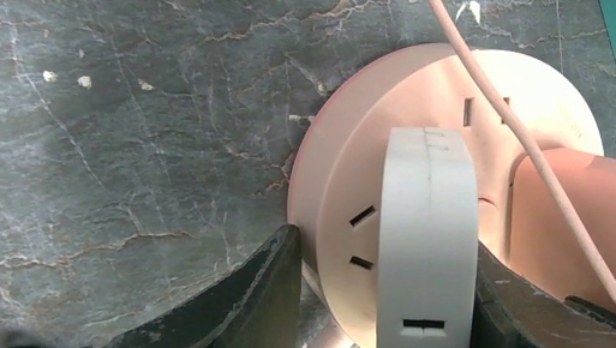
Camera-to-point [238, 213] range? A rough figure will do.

About 15 cm from the camera.

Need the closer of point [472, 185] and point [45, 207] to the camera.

Point [472, 185] is nearer.

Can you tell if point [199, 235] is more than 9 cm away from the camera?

Yes

